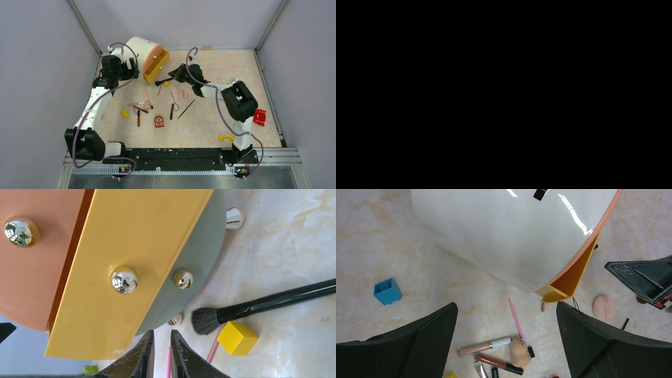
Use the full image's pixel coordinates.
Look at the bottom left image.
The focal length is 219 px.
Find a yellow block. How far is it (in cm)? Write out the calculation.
Pixel: (237, 339)
Edge pixels: (224, 326), (249, 350)
Apparent size = √((249 - 224)² + (350 - 326)²) = 35 px
Real size ≈ 3.5 cm
Depth = focal length × real size / apparent size = 219 × 3.5 / 35 = 21.9 cm
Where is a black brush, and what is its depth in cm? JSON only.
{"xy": [287, 298], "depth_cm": 19.4}
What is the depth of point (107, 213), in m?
0.15
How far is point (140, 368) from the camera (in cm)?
8.5
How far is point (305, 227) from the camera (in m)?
0.20
